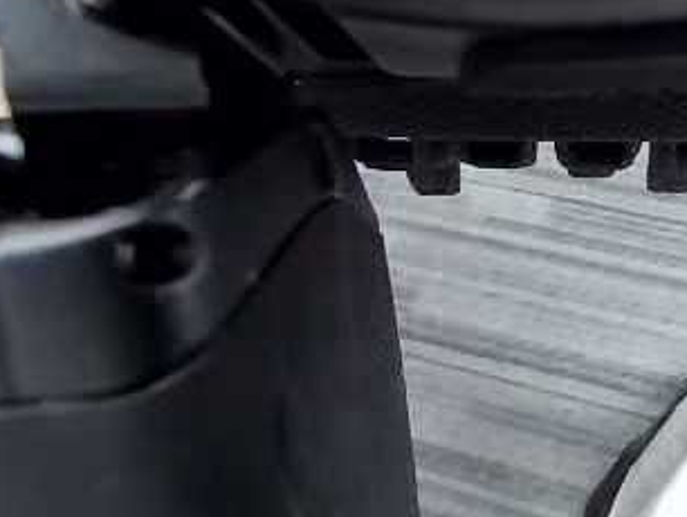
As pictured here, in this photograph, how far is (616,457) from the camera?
1.779 feet

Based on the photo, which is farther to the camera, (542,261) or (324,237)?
(542,261)

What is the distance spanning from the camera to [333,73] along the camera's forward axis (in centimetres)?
6.4

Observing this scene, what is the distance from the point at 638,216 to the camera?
0.592 meters

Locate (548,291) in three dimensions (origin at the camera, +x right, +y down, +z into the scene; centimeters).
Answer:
(18.9, 2.9, 61.0)

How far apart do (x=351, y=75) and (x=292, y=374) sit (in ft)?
0.090

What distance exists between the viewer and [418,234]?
0.681 meters

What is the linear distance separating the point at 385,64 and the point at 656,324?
0.569m

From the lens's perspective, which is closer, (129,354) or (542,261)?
(129,354)

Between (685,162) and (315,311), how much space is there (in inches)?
2.52

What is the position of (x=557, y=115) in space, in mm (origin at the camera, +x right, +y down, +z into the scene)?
(23, -16, 73)

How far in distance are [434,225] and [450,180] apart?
1.848 ft

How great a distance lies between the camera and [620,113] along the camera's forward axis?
0.229 feet

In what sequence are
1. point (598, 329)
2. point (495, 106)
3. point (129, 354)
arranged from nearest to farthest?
point (129, 354)
point (495, 106)
point (598, 329)

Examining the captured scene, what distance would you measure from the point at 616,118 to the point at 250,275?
43mm

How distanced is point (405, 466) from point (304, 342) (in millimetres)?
26

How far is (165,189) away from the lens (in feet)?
0.165

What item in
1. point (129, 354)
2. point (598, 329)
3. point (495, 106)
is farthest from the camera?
point (598, 329)

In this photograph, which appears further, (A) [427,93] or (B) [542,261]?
(B) [542,261]

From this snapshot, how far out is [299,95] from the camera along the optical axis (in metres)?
0.068

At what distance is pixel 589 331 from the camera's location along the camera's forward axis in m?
0.583

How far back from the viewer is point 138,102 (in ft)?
0.187

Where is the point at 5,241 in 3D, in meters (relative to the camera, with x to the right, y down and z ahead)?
(-0.020, -0.001, 0.047)
